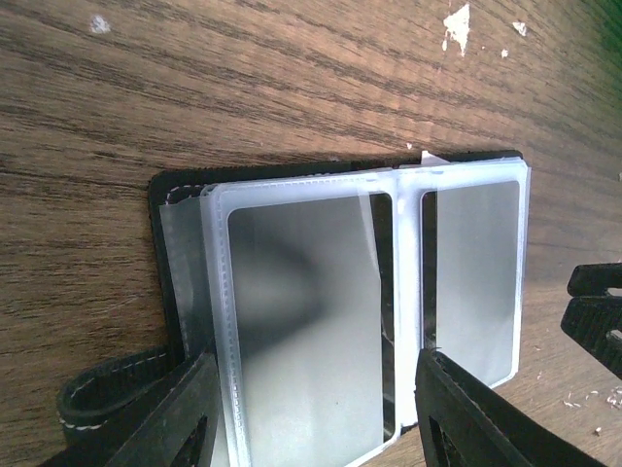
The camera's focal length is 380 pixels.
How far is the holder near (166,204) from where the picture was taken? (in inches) 3.5 inches
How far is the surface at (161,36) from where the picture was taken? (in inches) 3.4 inches
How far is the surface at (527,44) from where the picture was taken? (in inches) 6.6 inches
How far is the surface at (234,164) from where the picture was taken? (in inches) 4.0 inches
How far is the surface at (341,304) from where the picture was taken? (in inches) 4.4 inches
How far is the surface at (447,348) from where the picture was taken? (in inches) 5.6 inches
